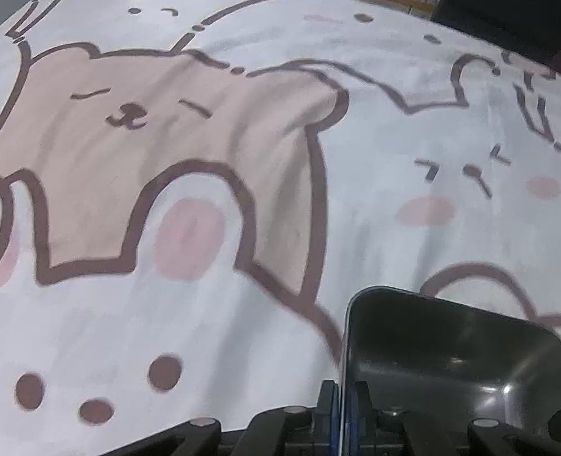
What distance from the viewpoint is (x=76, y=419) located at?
19.3cm

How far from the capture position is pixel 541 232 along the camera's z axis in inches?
12.14

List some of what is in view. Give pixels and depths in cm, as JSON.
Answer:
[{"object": "bear-print cloth", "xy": [178, 162], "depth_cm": 29.9}, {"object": "small square steel tray", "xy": [462, 360], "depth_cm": 19.9}]

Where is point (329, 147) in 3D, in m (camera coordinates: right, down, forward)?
(0.037, -0.063, 0.326)

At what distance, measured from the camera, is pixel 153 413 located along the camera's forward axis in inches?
7.88

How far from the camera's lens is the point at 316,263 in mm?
263

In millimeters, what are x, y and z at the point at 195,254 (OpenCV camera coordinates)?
(-52, 15, 258)

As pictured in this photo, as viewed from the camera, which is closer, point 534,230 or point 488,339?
point 488,339

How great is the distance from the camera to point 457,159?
342 mm

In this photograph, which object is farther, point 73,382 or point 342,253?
point 342,253

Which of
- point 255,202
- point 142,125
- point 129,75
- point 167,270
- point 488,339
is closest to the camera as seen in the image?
point 488,339

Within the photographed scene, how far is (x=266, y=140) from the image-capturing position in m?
0.322

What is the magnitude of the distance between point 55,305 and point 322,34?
0.373m

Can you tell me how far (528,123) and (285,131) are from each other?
0.277 m

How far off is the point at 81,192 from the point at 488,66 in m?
0.465

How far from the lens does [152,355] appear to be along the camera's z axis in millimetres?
219

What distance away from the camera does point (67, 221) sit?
26.2cm

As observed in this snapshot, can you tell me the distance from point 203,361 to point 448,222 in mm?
200
